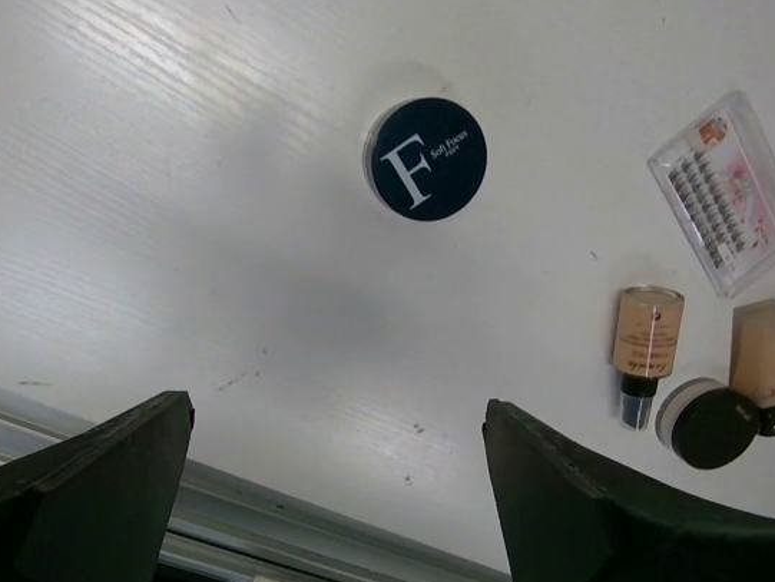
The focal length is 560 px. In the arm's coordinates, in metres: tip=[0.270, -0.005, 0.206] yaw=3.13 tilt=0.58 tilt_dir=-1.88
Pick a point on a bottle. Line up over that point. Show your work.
Bottle: at (651, 311)
Going straight down, the gripper lands at: (287, 268)
Gap right in the picture ≈ 0.219 m
Gap up in the picture ≈ -0.027 m
Picture right, in the arm's axes = (cos(yaw), sin(yaw)) = (cos(3.13), sin(3.13)) = (-1.000, 0.012)
Picture up, in the arm's axes = (-sin(yaw), cos(yaw)) = (-0.012, -1.000)
Move = gap right × picture right + gap up × picture up = 0.219 × (-1.000, 0.012) + (-0.027) × (-0.012, -1.000) = (-0.219, 0.030) m
Goal = tip + move = (0.270, -0.005) + (-0.219, 0.030) = (0.051, 0.025) m
Length of the move = √((-0.219)² + 0.030²) = 0.221 m
Already lined up (within 0.02 m)? 0.221 ≥ 0.02, so no
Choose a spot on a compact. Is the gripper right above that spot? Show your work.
Compact: at (708, 425)
Going straight down, the gripper lands at: (287, 268)
Gap right in the picture ≈ 0.287 m
Gap up in the picture ≈ -0.115 m
Picture right, in the arm's axes = (cos(yaw), sin(yaw)) = (cos(3.13), sin(3.13)) = (-1.000, 0.012)
Picture up, in the arm's axes = (-sin(yaw), cos(yaw)) = (-0.012, -1.000)
Move = gap right × picture right + gap up × picture up = 0.287 × (-1.000, 0.012) + (-0.115) × (-0.012, -1.000) = (-0.286, 0.118) m
Goal = tip + move = (0.270, -0.005) + (-0.286, 0.118) = (-0.016, 0.113) m
Length of the move = √((-0.286)² + 0.118²) = 0.309 m
Lined up (within 0.02 m)? 0.309 ≥ 0.02, so no
